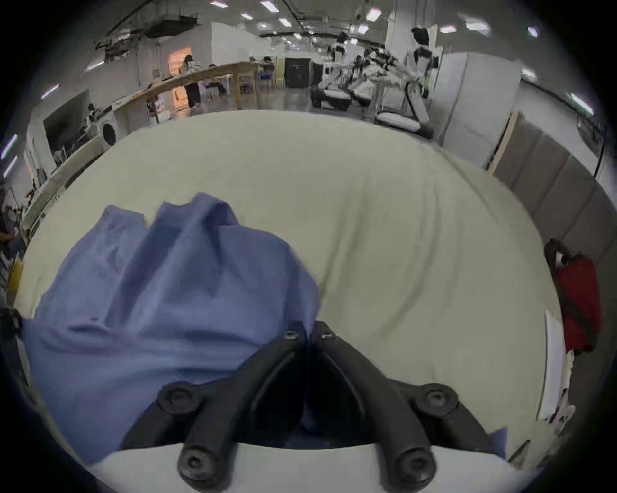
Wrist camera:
Depth to the surface at [272, 134], please. Report lengths in m. Number only.
0.36
Does the surface at [248, 141] sit beyond the 0.5 meters mark from the camera? Return a boolean.
False
what's the real distance the surface at [181, 168] to the surface at [303, 246]
Report lengths in m. Number only.
0.27
Can you estimate how far the surface at [272, 134] is from the surface at [410, 207], in m? Number only.
0.33
What's the spatial distance between the surface at [424, 233] and the surface at [248, 141], in m? Number only.
0.36
Do you think the surface at [239, 164] or the surface at [424, 233] is closer to the camera?
surface at [424, 233]
Hey, which is nearer the camera, the surface at [410, 207] or the surface at [303, 246]?
surface at [303, 246]
